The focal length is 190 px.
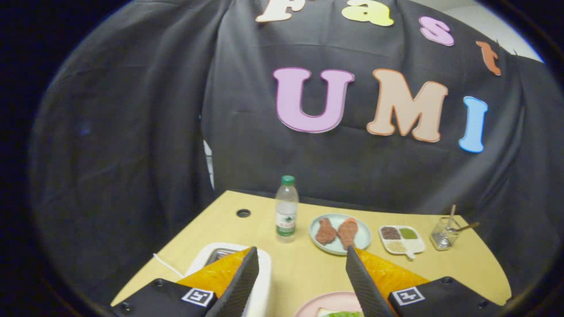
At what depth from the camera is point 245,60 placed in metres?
0.768

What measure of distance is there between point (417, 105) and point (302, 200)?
29.54 inches

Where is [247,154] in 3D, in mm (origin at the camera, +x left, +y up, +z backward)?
(170, 24, -899)

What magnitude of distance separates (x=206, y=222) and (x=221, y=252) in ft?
1.204

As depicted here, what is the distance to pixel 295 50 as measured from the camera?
2.320ft

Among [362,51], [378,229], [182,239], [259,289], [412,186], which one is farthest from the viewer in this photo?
[412,186]

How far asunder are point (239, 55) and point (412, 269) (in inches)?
46.42

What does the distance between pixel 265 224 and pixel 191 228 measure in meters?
0.264

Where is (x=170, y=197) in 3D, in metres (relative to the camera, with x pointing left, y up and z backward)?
(0.529, -0.189, -0.749)

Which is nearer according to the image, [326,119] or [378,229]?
[378,229]

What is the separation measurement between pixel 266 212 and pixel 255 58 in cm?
78.0

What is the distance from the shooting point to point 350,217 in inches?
24.23

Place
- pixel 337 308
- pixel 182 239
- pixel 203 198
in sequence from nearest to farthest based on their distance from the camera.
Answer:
1. pixel 337 308
2. pixel 182 239
3. pixel 203 198

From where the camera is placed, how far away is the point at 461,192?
608mm

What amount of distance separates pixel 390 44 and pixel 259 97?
662mm

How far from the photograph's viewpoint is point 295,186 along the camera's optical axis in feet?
2.912

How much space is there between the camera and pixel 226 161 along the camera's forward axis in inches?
36.63

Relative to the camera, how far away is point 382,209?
0.788 m

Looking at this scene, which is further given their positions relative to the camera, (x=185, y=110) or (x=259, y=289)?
(x=185, y=110)

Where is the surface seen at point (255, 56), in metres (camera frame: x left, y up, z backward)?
(0.144, 0.549, -0.754)

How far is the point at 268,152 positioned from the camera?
87.4 centimetres

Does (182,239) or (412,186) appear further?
(412,186)

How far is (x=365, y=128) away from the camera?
725mm
